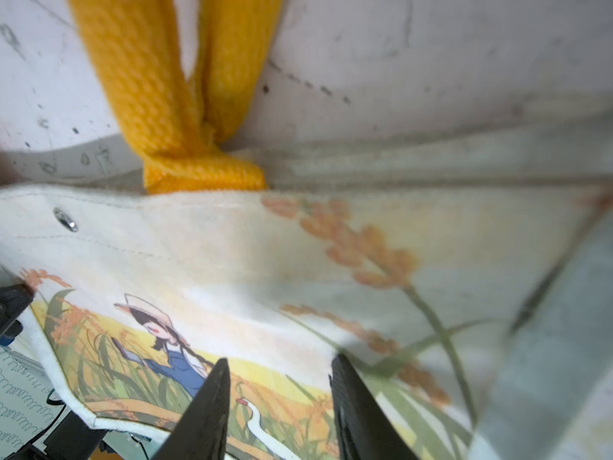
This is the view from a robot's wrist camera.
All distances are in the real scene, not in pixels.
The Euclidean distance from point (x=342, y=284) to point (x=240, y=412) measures 0.151m.
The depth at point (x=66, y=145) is 0.092m.
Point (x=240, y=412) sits 0.170m from the camera.
